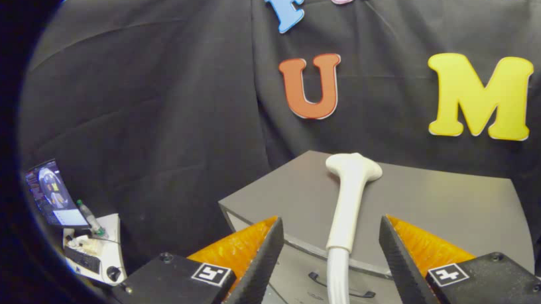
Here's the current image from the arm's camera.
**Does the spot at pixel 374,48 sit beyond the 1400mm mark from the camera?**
No

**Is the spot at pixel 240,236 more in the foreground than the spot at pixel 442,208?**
Yes

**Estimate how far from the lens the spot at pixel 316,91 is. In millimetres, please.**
842

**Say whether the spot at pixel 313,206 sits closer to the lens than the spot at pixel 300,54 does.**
Yes

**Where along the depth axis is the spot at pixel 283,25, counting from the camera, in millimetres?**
821

